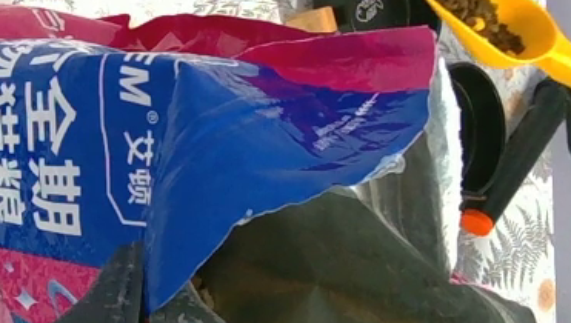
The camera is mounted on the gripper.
From the lens, pixel (93, 206) is about 15.7 cm away.
Pixel (65, 237) lies at roughly 16.2 cm from the camera.
Taking depth into account, pixel (40, 205) and pixel (93, 206) are 2.0 cm apart.
Behind pixel (230, 106), at a greater camera distance, sits pixel (250, 34), by 6.8 cm.
